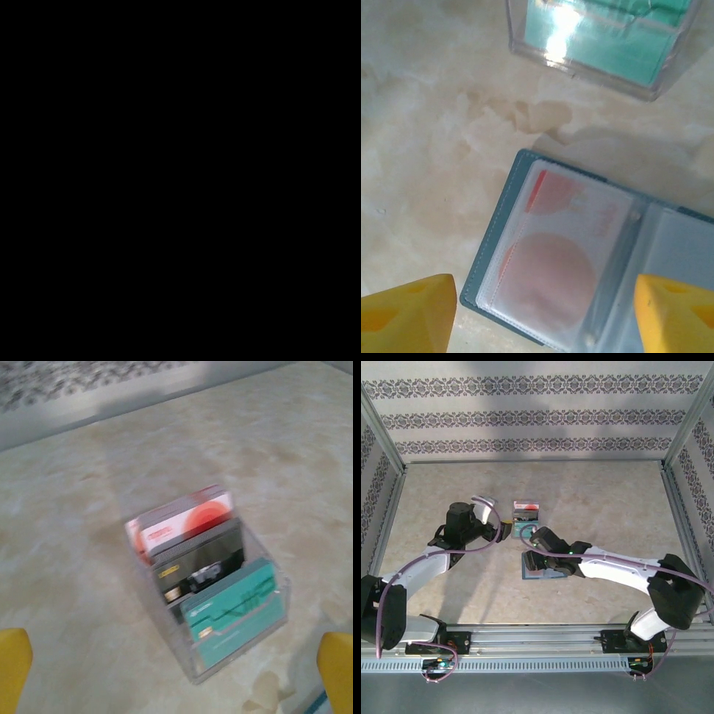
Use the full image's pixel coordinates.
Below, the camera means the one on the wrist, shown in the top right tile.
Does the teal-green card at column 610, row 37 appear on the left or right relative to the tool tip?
right
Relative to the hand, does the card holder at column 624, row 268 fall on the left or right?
right
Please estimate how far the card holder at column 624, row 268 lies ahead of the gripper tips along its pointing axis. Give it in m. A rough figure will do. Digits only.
0.05
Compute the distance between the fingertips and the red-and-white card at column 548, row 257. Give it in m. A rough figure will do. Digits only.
0.07
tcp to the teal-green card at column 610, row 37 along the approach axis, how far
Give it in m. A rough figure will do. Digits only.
0.11
